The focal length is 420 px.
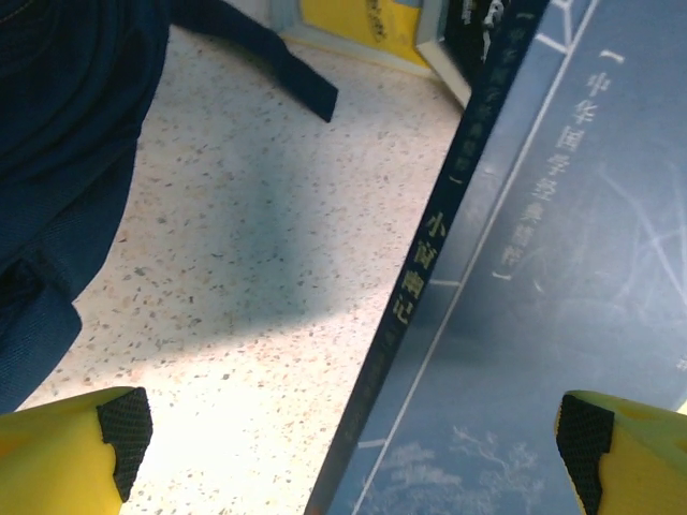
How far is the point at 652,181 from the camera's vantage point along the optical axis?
0.098 metres

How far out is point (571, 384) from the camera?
117 mm

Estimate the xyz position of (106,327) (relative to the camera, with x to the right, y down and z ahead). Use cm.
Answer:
(-10.5, 3.2, 18.4)

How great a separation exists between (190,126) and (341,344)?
168mm

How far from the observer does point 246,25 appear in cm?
22.4

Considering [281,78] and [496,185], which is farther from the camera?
[281,78]

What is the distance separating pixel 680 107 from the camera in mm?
92

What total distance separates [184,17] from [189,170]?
0.074 meters

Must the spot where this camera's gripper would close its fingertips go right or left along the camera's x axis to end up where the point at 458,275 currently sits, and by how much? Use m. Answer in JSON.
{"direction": "right", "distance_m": 0.024}

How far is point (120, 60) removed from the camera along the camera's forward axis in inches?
5.54

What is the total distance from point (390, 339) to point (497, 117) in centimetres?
5.4

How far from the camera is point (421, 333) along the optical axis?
97 millimetres

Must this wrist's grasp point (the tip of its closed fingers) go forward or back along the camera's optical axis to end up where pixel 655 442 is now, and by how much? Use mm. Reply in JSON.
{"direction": "back", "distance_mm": 27}

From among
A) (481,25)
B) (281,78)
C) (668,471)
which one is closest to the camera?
(668,471)

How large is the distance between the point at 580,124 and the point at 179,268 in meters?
0.181

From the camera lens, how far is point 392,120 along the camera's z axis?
32.1 cm

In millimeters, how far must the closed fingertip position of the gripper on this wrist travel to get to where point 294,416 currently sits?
184

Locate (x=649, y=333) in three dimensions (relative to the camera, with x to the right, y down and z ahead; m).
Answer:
(0.087, 0.022, 0.118)

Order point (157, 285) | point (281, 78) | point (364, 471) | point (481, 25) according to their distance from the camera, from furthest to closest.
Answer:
point (481, 25), point (281, 78), point (157, 285), point (364, 471)

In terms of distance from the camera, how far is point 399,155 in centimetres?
32.9

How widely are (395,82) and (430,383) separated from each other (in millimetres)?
276

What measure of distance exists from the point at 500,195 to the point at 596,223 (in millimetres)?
29

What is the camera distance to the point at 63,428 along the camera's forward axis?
7.0 cm

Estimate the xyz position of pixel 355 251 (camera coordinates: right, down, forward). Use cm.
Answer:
(0.9, -0.4, 29.6)

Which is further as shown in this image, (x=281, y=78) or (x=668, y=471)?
(x=281, y=78)

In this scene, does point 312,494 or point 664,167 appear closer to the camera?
point 664,167

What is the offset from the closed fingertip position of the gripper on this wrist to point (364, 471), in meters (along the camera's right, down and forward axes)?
(0.004, 0.023, 0.018)
